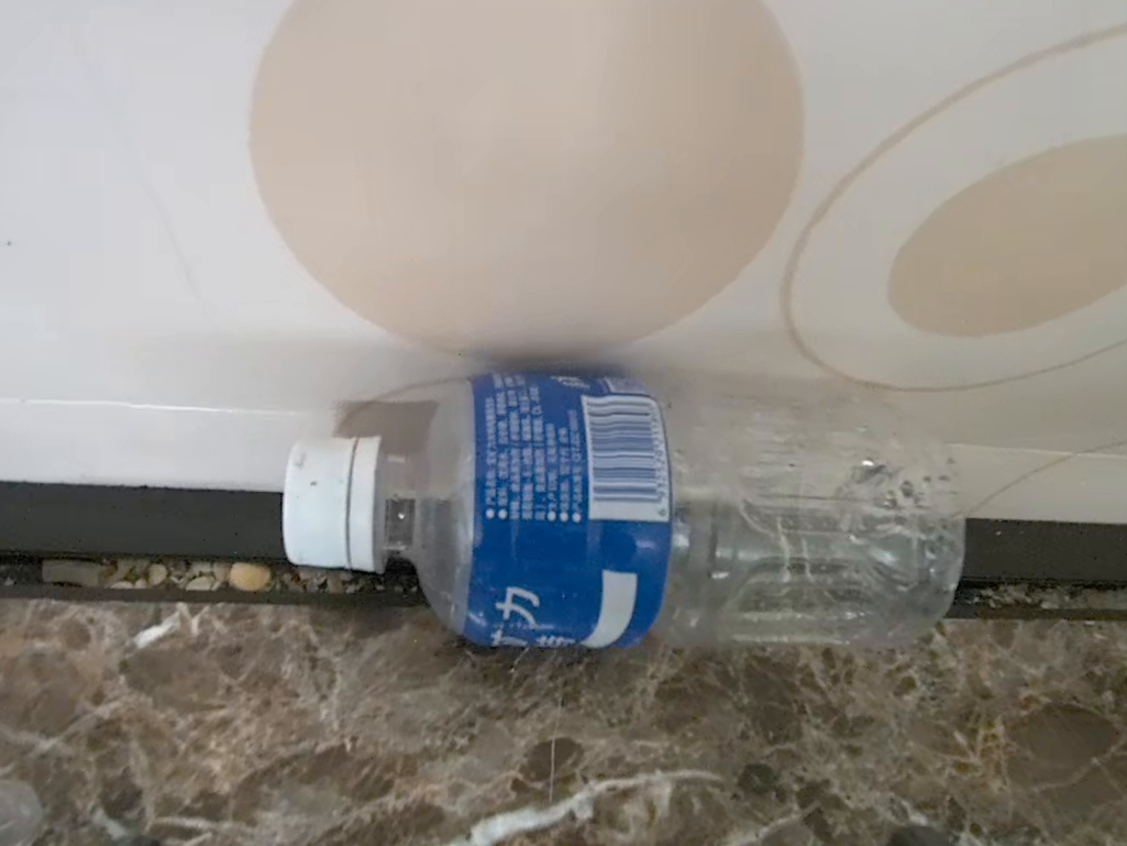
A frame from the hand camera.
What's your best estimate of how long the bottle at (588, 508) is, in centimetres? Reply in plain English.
About 16.3 centimeters.
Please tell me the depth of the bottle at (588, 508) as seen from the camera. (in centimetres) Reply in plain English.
16.4 centimeters, roughly.
